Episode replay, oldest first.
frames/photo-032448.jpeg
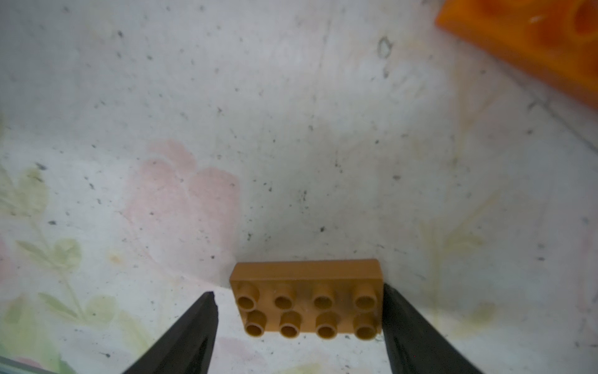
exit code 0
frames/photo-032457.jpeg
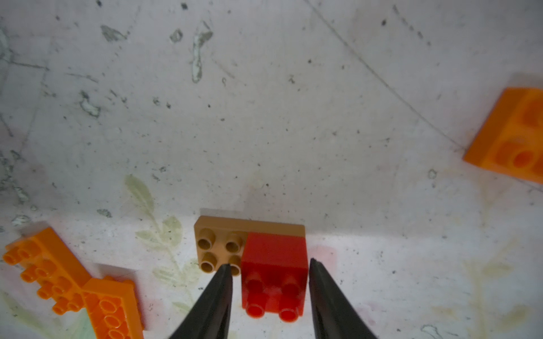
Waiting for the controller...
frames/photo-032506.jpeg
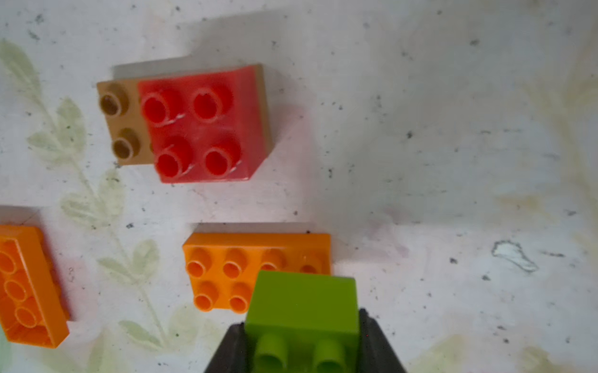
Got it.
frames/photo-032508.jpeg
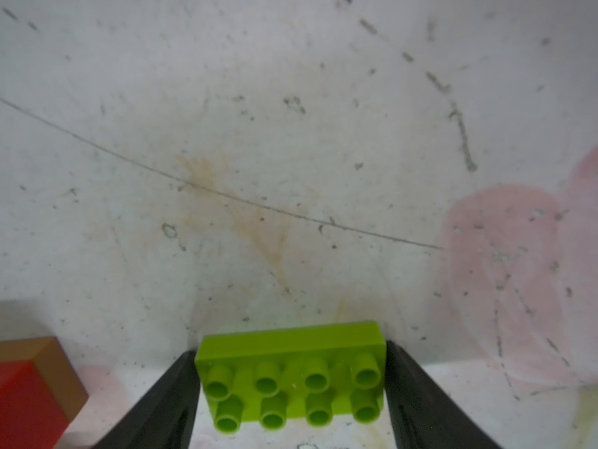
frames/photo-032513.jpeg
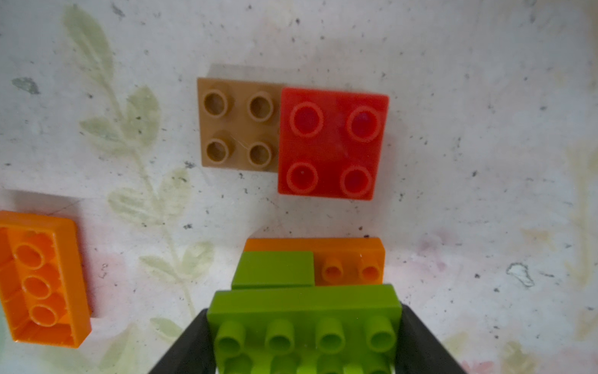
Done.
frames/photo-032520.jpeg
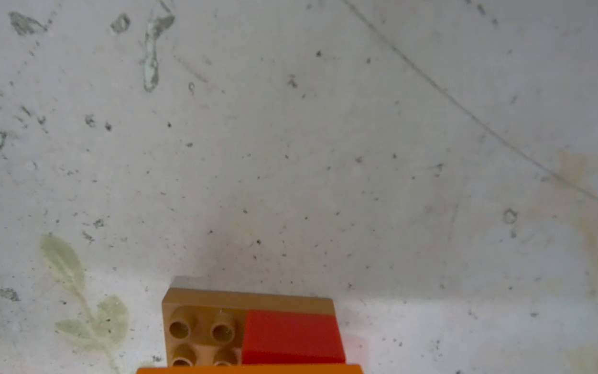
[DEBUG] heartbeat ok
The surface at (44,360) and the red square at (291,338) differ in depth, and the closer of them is the red square at (291,338).
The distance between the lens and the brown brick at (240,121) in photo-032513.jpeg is 9 cm.
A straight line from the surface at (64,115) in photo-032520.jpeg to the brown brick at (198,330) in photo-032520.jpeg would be 8 cm long.
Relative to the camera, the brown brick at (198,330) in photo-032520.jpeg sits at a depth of 11 cm.
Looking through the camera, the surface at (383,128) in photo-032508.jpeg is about 7 cm away.
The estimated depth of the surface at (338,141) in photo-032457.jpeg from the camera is 9 cm.
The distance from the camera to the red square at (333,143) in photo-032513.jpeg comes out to 8 cm.
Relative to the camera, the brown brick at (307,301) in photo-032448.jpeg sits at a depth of 9 cm.
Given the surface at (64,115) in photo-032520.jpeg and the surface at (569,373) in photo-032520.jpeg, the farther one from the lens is the surface at (569,373) in photo-032520.jpeg.
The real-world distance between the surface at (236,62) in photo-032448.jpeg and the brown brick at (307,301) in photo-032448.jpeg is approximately 9 cm.
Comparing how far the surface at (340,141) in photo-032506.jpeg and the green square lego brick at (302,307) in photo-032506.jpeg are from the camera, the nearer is the green square lego brick at (302,307) in photo-032506.jpeg.
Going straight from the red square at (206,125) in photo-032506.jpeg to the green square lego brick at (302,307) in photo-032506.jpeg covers 6 cm.
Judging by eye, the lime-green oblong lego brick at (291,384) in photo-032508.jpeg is 9 cm from the camera.
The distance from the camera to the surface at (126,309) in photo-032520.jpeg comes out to 12 cm.
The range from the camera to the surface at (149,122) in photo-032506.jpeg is 9 cm.
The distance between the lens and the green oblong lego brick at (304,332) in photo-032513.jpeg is 9 cm.
